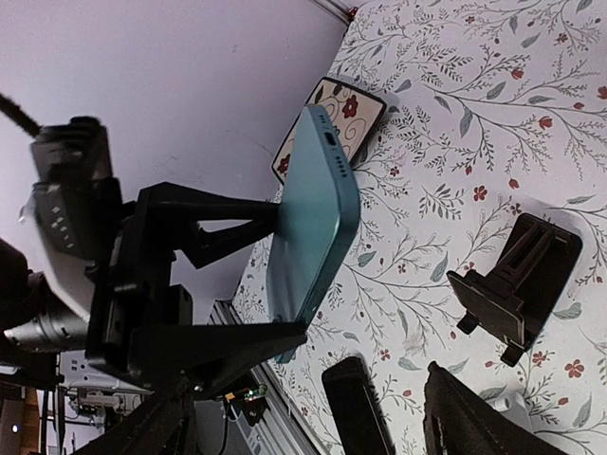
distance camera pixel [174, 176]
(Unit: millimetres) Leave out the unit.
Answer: 599
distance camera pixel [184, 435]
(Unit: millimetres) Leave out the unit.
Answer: 84
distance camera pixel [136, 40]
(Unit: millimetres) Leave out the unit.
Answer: 463
